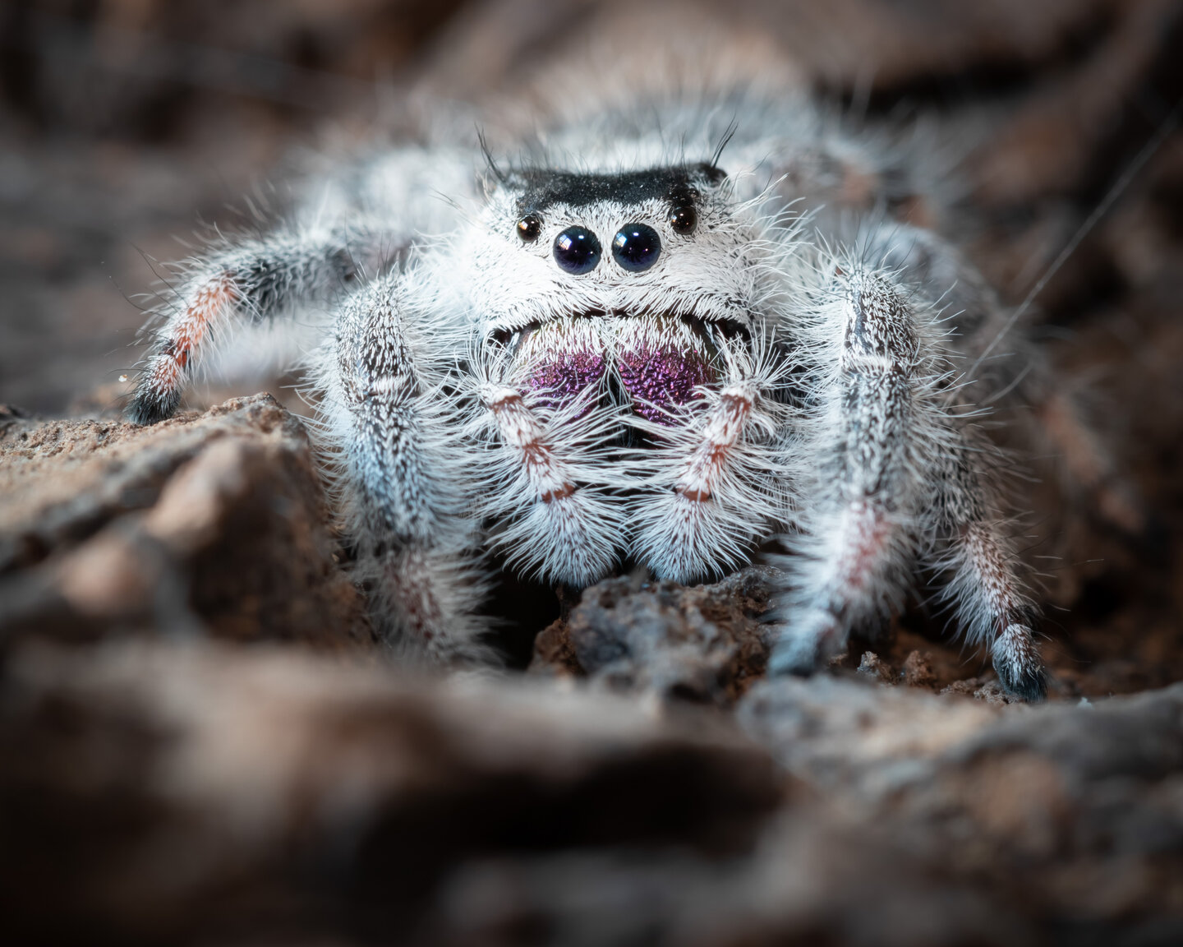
[request] How far back from the lens is the jumping spider at (642, 370) in centimeters?
[reply] 2.2 centimeters
